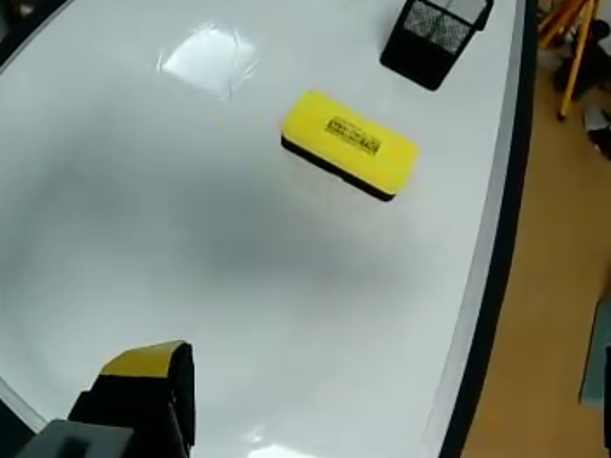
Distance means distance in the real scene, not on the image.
Question: How far from the spot at pixel (x=361, y=413) is the spot at pixel (x=436, y=453)?
Answer: 69 mm

Question: how far is it the spot at pixel (x=540, y=261) to the spot at pixel (x=485, y=250)
Answer: 1119 mm

Question: Does the spot at pixel (x=540, y=261) lie beyond 2000 mm of the camera?
Answer: no

Question: Depth to the spot at pixel (x=382, y=444), please.
Answer: 232 mm

Question: How far does the spot at pixel (x=485, y=250) lie from the point of view of this shot?
Answer: 293 mm

Question: Say which is more distant from the camera: the spot at pixel (x=361, y=413) or the spot at pixel (x=455, y=66).
Answer: the spot at pixel (x=455, y=66)

Question: Range to the spot at pixel (x=177, y=252)?
Answer: 268 mm

